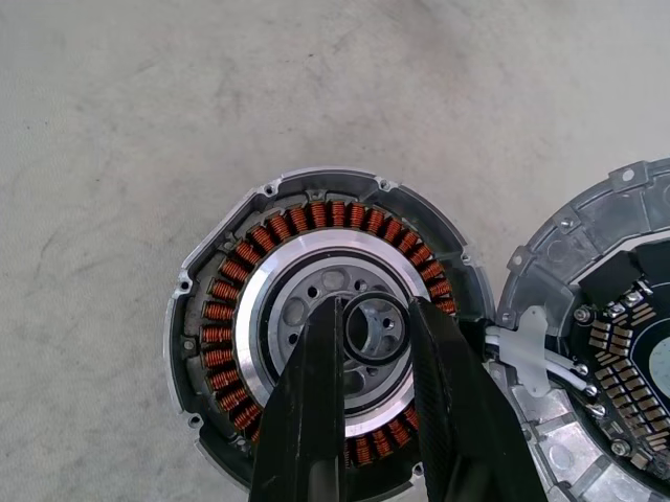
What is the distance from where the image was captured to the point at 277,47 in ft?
0.534

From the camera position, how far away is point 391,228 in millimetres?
114

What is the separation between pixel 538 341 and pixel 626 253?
0.100 feet

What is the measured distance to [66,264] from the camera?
0.412ft

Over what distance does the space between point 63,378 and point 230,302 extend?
59 millimetres

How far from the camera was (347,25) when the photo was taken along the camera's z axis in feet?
0.582

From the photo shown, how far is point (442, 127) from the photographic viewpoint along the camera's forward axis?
0.181m

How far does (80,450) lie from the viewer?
0.383 feet

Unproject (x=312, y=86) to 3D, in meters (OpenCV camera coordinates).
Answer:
(-0.007, -0.065, 0.163)

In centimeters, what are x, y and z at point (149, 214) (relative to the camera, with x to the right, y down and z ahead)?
(-5.9, -1.2, 13.4)

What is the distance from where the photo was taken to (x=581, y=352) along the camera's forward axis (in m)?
0.103

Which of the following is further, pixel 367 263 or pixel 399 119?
pixel 399 119

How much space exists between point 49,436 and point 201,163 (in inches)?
3.68

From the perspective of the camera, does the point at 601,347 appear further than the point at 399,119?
No

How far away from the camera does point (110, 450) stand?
0.389 feet

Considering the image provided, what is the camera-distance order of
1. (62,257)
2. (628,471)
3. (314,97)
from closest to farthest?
1. (628,471)
2. (62,257)
3. (314,97)

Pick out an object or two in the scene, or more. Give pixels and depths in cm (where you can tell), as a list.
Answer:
- motor housing (224,313): 10.5 cm
- small dark ring (375,326)

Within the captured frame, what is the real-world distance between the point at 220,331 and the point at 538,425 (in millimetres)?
84
